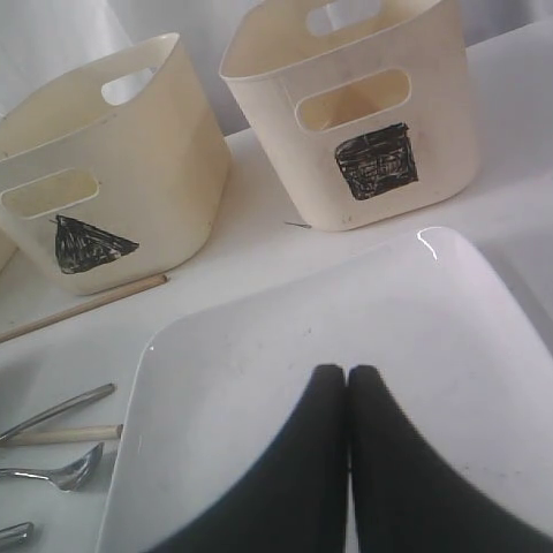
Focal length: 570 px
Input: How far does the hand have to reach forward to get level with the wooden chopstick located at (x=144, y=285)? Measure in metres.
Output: 0.37
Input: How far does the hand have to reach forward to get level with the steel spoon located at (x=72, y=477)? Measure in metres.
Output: 0.19
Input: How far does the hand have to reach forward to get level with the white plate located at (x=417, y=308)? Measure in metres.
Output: 0.23
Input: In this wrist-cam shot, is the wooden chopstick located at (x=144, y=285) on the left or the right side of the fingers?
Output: left
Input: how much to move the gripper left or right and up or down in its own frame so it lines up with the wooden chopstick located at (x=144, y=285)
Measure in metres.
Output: 0.17 left, 0.13 down
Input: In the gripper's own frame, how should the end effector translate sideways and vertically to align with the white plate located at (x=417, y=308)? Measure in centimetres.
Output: 5 right, 9 down
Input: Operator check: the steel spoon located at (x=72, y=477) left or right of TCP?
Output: left
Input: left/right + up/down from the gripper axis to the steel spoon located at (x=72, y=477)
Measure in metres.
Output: 0.17 left, 0.18 down
